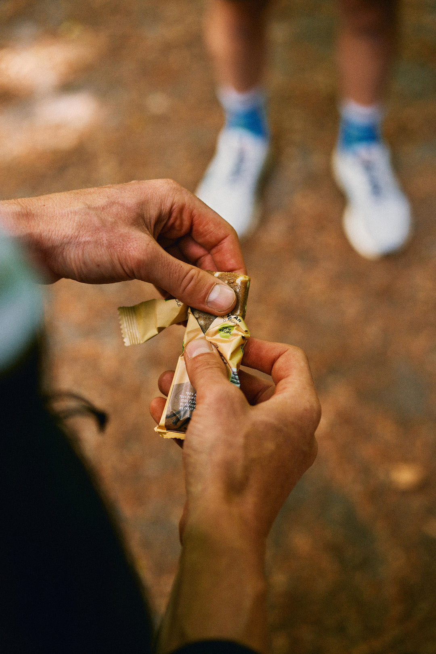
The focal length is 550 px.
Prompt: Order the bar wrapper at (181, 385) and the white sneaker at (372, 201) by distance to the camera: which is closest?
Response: the bar wrapper

